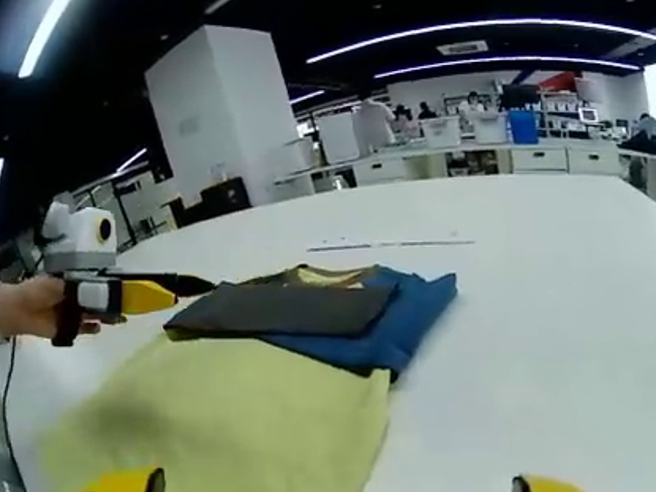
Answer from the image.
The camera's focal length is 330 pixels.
Input: What depth would a depth sensor at the camera report for pixel column 261, row 478? I need it in meters.
Output: 0.164
Input: how much further is pixel column 446, row 196 than pixel column 492, row 231 from the cam
I need it in meters.
Output: 0.274
Input: What's the camera depth reading for pixel column 122, row 350? I need it in meters.
Output: 0.412
Input: Which is further off, pixel column 154, row 239 or pixel column 97, row 215?
Output: pixel column 154, row 239
